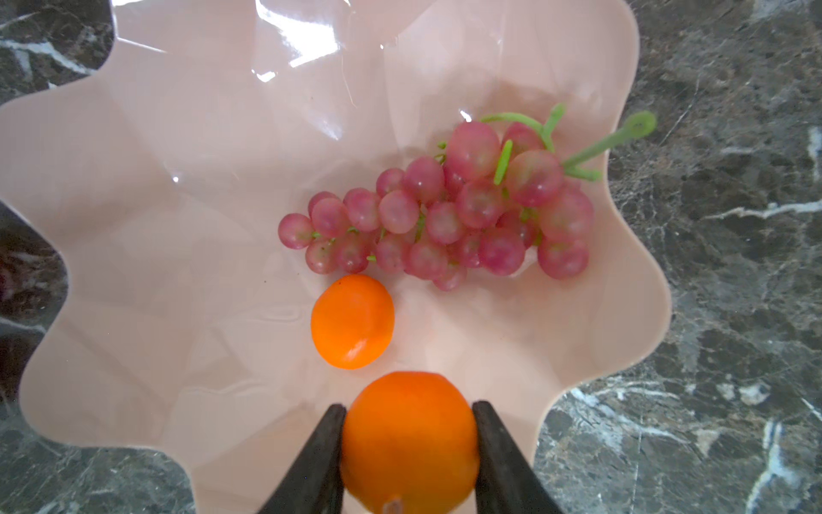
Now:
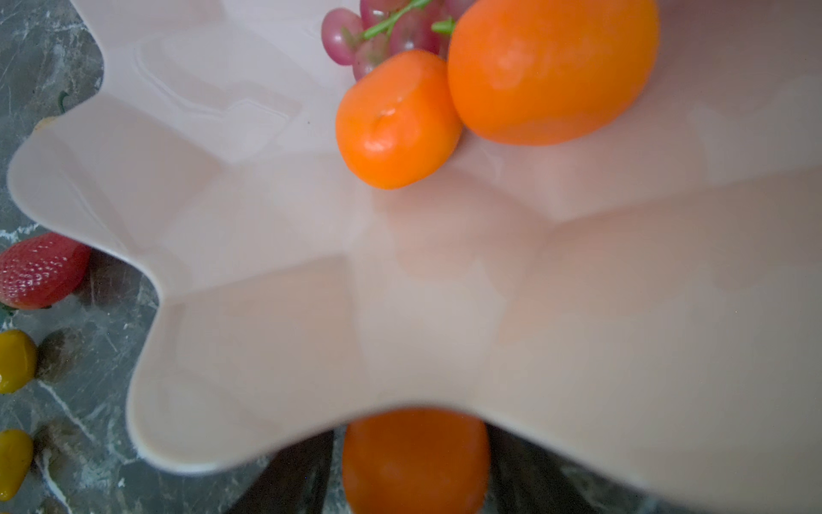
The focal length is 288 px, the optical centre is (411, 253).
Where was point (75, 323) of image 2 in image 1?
out of view
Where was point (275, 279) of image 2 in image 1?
[269, 438]
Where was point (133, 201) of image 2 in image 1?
[138, 398]
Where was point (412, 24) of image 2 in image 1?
[353, 250]
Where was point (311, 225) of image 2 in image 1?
[283, 381]
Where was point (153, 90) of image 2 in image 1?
[122, 283]
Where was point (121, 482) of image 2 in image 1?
out of view
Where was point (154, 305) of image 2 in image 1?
[103, 412]
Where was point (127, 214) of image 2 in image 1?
[138, 412]
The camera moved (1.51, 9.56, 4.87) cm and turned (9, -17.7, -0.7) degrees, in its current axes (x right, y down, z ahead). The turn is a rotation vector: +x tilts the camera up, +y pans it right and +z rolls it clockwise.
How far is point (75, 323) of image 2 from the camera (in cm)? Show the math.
Match in image 1: out of view, so can't triangulate
Estimated depth ≈ 19.4 cm
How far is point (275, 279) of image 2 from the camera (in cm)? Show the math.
Match in image 1: (269, 438)
Lens distortion: small, but non-square pixels can throw off triangulation
Estimated depth ≈ 8.7 cm
